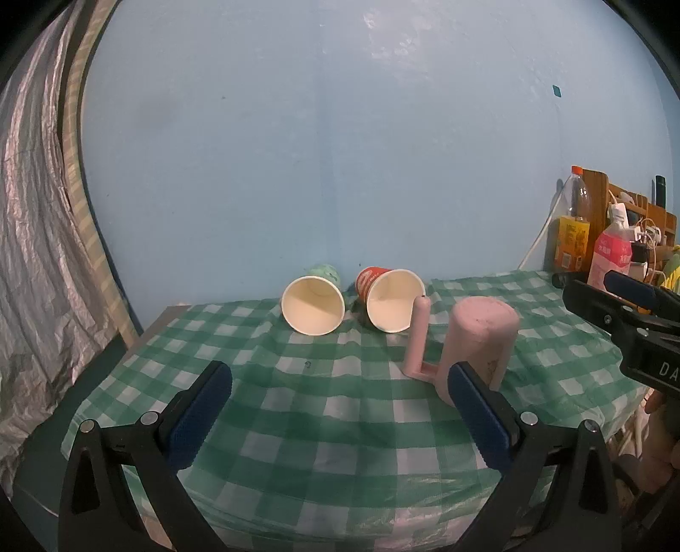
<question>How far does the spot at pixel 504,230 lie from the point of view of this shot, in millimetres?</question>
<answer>around 467 millimetres</answer>
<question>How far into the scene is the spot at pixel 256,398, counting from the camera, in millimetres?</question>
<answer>around 256 millimetres</answer>
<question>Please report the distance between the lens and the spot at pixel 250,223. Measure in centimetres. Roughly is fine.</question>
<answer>around 44 centimetres</answer>
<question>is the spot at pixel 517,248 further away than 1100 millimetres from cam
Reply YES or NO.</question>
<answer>NO</answer>
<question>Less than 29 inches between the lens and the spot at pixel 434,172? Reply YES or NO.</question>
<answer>YES</answer>
